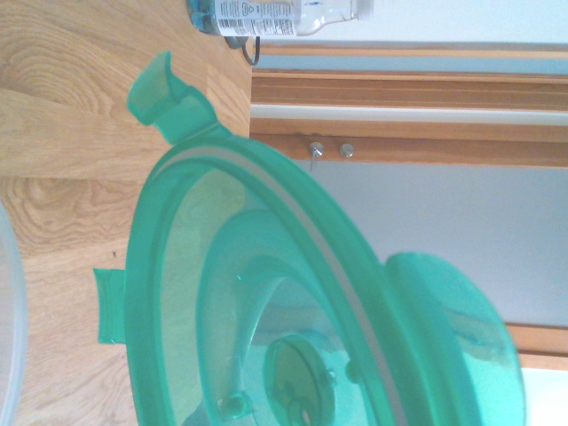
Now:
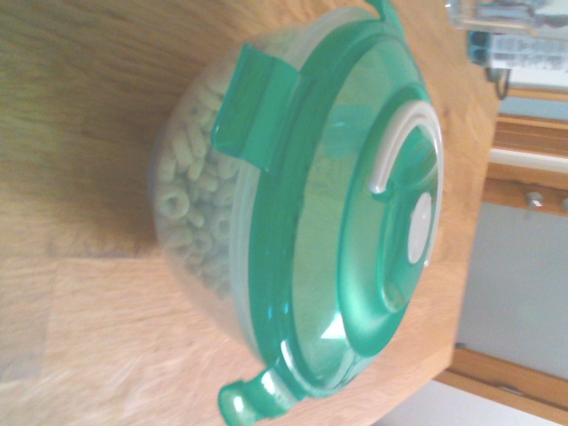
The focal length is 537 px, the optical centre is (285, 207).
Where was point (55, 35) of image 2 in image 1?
out of view
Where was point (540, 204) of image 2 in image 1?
[321, 153]
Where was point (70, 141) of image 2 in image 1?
out of view
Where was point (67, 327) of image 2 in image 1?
out of view
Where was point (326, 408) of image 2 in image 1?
out of view
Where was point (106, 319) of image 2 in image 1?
out of view
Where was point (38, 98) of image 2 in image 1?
out of view
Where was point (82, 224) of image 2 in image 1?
out of view
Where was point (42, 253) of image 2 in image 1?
out of view
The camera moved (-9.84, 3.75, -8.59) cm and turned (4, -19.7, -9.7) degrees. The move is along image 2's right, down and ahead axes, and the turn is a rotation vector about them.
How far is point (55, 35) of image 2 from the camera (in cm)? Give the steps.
In image 1: out of view, so can't triangulate
Depth by eye: about 21.3 cm
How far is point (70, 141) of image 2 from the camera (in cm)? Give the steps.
In image 1: out of view, so can't triangulate
Depth by eye: about 22.9 cm
